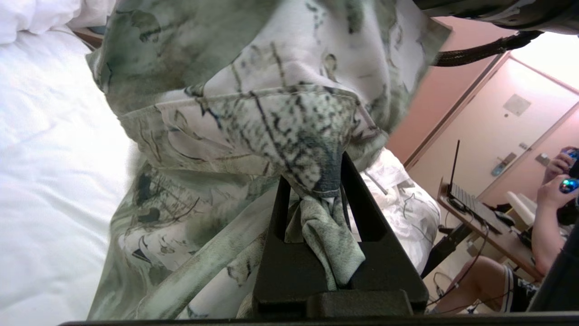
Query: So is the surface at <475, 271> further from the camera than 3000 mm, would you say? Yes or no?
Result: no
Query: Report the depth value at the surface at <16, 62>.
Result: About 670 mm.
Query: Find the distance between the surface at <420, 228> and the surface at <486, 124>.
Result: It comes to 2970 mm.
